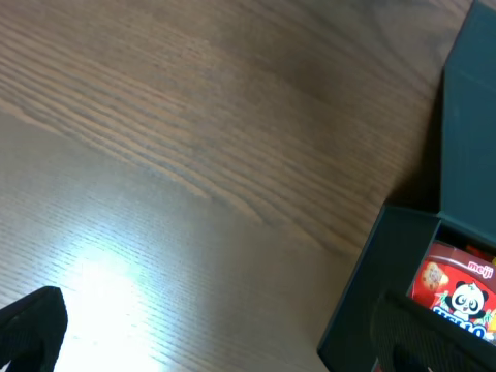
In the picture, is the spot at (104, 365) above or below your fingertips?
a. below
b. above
a
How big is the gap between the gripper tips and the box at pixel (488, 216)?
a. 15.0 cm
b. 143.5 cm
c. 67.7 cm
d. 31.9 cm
d
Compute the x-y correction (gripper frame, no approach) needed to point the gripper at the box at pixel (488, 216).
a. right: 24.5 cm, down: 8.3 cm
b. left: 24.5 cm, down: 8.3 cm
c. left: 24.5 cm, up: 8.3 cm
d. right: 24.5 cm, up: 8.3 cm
a
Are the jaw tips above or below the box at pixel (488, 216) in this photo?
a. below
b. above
a
